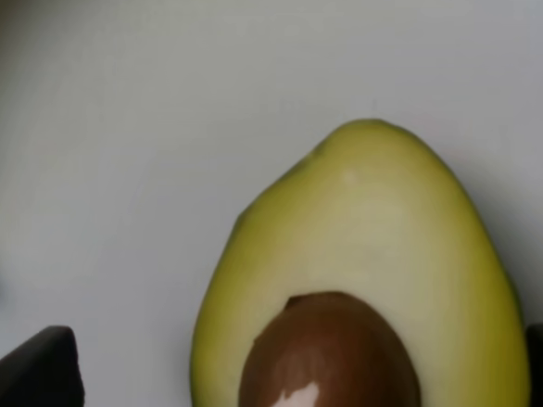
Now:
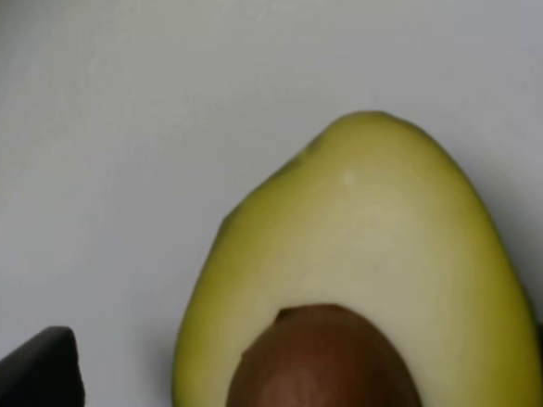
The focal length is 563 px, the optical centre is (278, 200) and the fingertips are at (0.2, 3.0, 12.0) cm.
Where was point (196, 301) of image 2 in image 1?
[213, 293]
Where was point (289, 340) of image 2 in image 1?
[298, 322]
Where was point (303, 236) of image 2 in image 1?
[309, 230]
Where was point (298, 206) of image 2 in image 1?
[304, 203]
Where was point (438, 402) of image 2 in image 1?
[434, 383]
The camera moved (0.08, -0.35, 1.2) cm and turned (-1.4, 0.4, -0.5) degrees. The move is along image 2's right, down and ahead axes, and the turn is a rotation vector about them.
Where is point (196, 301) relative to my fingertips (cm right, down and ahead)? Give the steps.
Match in image 1: (213, 293)
Lens distortion: small
Without the rotation = (213, 293) rotated by (1.4, -0.4, 0.5) degrees = (209, 278)
Disparity in y = 278 - 301 = -23 px
Pixels from centre = 278 - 200 = 78 px
Depth = (focal length · move down - pixels from centre · move ahead) / disparity = (563 · (-0.35) - 78 · 1.2) / (-23) = (-197.05 - 93.6) / (-23) = -290.65 / (-23) = 12.6 cm
Right of the camera = (x - centre x) · depth / focal length = (196 - 278) · 12.6 / 563 = -1.8 cm
Down from the camera = (y - centre y) · depth / focal length = (301 - 200) · 12.6 / 563 = 2.3 cm
From the fingertips = (right, down, depth) - fingertips = (-1.8, 2.3, 12.6) - (0.2, 3.0, 12.0) = (-2.0, -0.7, 0.6) cm
Between the fingers? maybe
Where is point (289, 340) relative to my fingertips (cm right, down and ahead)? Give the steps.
Match in image 1: (298, 322)
Lens distortion: small
Without the rotation = (298, 322) rotated by (1.4, -0.4, 0.5) degrees = (293, 308)
Disparity in y = 308 - 340 = -32 px
Pixels from centre = 308 - 200 = 108 px
Depth = (focal length · move down - pixels from centre · move ahead) / disparity = (563 · (-0.35) - 108 · 1.2) / (-32) = (-197.05 - 129.6) / (-32) = -326.65 / (-32) = 10.2 cm
Right of the camera = (x - centre x) · depth / focal length = (289 - 278) · 10.2 / 563 = 0.2 cm
Down from the camera = (y - centre y) · depth / focal length = (340 - 200) · 10.2 / 563 = 2.5 cm
From the fingertips = (right, down, depth) - fingertips = (0.2, 2.5, 10.2) - (0.2, 3.0, 12.0) = (0.0, -0.5, -1.8) cm
Between the fingers? maybe
